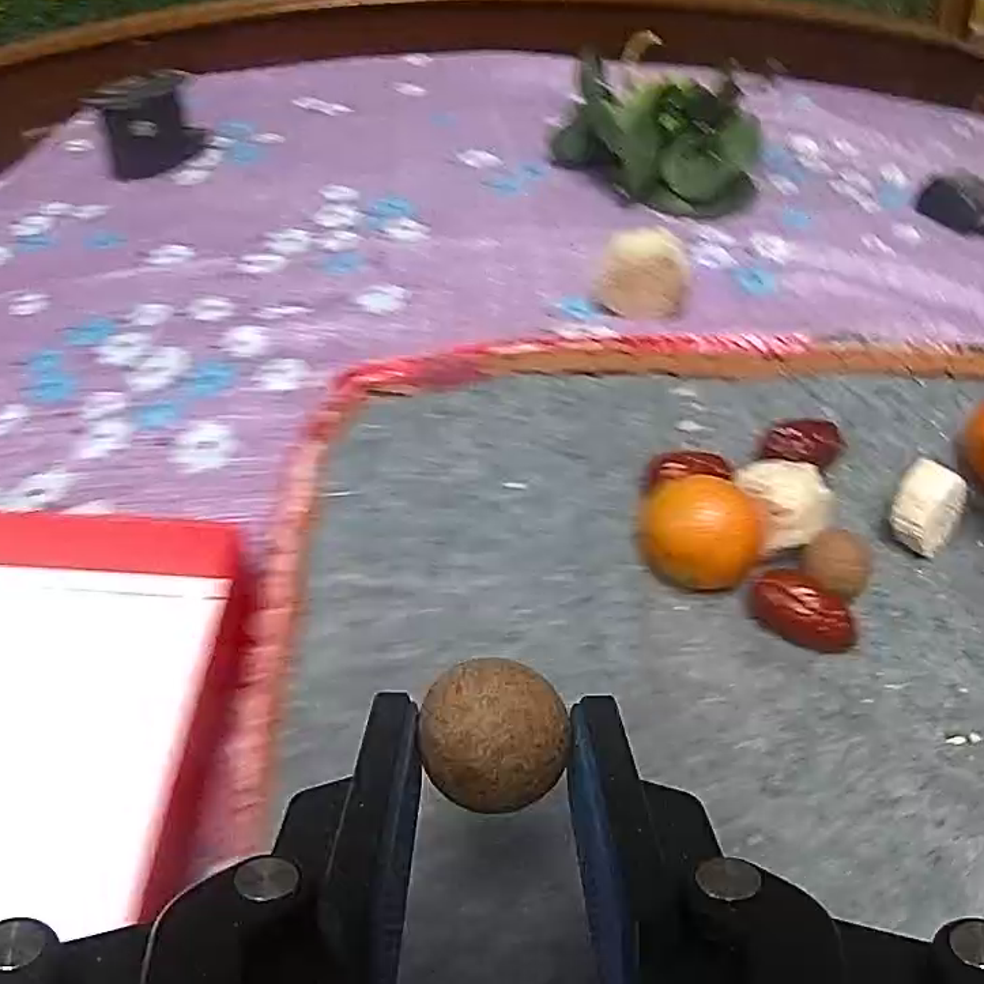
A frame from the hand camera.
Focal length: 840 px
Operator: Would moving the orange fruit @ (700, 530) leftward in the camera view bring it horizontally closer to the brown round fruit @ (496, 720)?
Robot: Yes.
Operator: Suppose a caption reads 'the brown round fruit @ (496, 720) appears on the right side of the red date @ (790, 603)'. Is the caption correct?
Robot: No.
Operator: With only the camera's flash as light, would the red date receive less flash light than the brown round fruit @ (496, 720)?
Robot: Yes.
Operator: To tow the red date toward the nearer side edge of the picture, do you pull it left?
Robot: No.
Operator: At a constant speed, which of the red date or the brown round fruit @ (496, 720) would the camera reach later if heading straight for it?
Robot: The red date.
